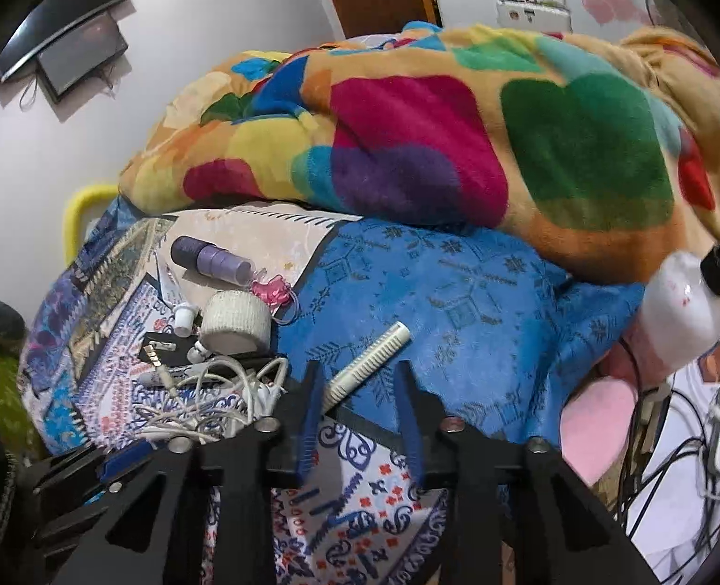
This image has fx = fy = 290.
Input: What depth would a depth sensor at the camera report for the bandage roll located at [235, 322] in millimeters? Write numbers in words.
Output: one hundred twenty-eight millimetres
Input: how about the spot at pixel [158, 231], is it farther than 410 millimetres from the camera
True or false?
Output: false
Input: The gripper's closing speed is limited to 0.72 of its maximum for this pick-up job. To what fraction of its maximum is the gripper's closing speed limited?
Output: The closing speed is limited to 0.72 of its maximum.
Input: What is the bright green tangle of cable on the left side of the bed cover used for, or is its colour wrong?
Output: The tangled cable is white, not green
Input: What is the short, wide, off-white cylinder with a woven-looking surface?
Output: It looks like a roll of bandage or fabric tape.
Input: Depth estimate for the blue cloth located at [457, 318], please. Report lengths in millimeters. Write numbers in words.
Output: one hundred thirty-four millimetres
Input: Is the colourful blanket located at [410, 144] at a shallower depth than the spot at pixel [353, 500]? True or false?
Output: false
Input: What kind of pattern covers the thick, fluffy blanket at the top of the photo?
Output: Large multicoloured patches
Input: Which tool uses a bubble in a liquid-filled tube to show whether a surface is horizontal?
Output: A spirit level uses a bubble to show whether a surface is horizontal.
